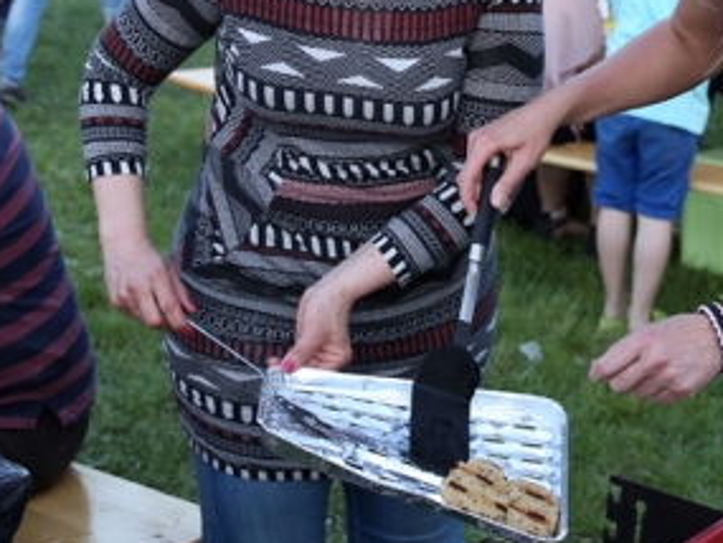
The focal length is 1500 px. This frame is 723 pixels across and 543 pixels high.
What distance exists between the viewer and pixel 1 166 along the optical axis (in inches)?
104

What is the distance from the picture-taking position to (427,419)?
1993 mm

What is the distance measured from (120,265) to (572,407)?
270 centimetres

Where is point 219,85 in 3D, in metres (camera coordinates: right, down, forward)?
(-0.22, -0.29, 2.29)

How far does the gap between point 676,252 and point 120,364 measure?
8.87 feet

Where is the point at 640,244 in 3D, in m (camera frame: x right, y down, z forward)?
(1.01, -0.10, 5.42)

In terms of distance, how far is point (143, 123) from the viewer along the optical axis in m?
2.36

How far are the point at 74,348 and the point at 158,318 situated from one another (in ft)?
2.09

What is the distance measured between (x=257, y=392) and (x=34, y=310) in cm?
66

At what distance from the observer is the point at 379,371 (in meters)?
2.29

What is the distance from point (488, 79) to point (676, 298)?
12.8 ft

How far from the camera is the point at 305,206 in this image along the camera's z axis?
220 cm

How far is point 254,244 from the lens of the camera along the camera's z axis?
7.34ft

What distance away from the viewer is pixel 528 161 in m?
2.04

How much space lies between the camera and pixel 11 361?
2728 mm

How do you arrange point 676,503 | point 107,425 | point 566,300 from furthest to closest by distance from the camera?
point 566,300 → point 107,425 → point 676,503

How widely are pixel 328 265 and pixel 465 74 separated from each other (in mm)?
346

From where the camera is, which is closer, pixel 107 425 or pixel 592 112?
pixel 592 112

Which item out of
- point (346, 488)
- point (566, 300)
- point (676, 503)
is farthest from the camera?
point (566, 300)

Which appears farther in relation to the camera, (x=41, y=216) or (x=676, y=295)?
(x=676, y=295)

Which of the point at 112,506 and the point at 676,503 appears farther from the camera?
the point at 112,506

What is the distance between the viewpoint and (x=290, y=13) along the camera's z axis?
213 cm

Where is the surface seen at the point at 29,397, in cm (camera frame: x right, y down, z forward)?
(-61, 23, 277)
